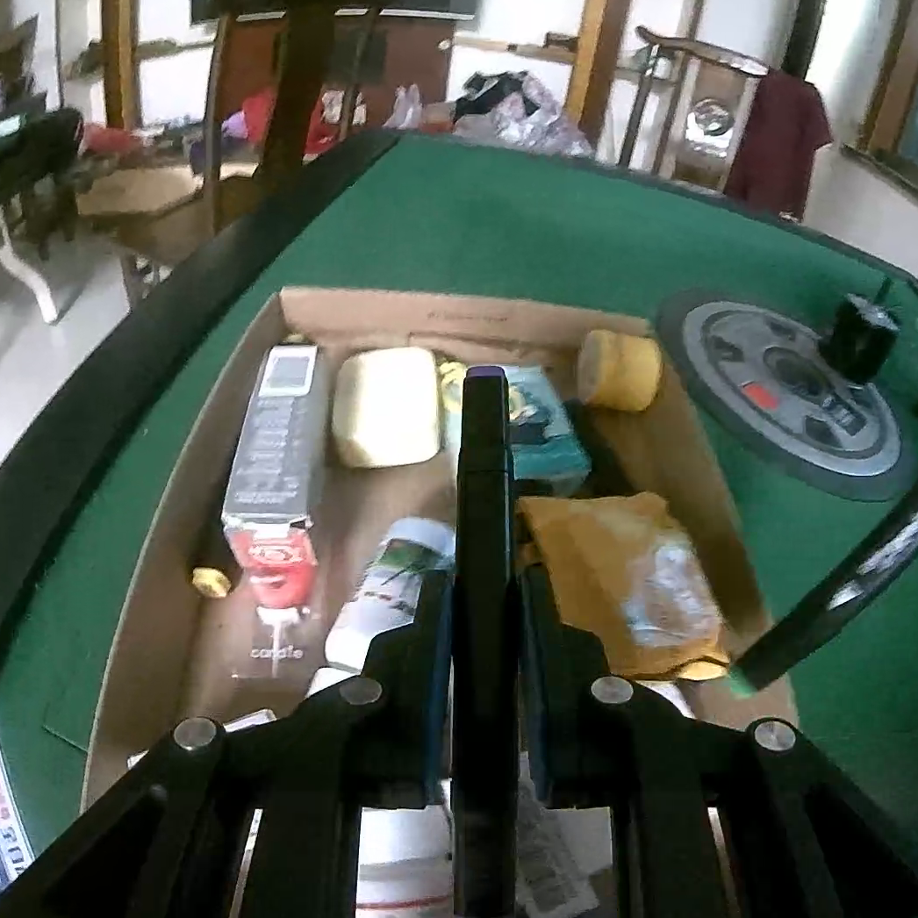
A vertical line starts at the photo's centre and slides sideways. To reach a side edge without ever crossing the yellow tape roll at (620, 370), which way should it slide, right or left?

left

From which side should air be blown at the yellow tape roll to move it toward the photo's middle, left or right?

right

